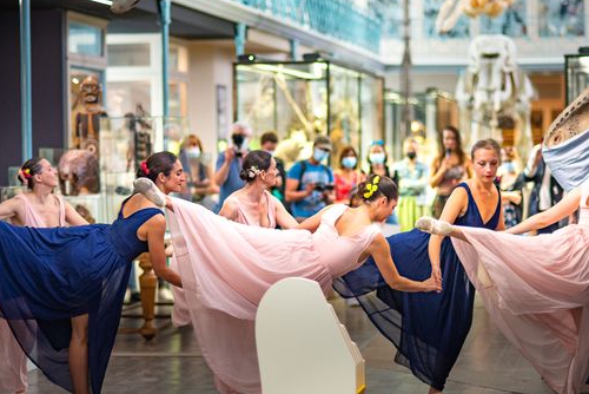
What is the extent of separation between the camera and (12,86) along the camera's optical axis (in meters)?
18.8

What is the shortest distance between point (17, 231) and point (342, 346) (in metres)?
3.33

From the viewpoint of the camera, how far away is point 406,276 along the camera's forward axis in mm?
9570

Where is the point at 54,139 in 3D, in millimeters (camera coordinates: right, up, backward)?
(-3150, 750, -19282)

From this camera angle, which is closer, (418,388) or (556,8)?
(418,388)

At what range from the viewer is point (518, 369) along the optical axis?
11173 mm

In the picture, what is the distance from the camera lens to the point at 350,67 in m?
22.8

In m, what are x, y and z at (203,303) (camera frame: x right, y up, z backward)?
(-0.55, -0.64, -8.83)

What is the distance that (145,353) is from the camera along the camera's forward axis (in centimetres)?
1247

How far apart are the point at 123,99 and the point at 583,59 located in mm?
9265

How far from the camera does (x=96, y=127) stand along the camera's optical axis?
17.2m

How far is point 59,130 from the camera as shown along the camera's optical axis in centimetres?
1911

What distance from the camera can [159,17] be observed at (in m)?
18.8

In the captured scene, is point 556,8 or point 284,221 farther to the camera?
point 556,8

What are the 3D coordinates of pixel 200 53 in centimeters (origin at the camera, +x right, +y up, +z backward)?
(-166, 253, -2601)

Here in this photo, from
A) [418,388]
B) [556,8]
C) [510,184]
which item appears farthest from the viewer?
[556,8]

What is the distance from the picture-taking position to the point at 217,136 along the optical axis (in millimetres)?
26479

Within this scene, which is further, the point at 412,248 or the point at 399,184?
the point at 399,184

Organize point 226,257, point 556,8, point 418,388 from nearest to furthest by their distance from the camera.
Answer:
1. point 226,257
2. point 418,388
3. point 556,8

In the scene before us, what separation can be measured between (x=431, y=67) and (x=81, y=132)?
27.0 m

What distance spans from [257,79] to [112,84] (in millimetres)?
4786

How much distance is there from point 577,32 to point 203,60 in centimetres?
2046

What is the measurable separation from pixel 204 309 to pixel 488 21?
35807 millimetres
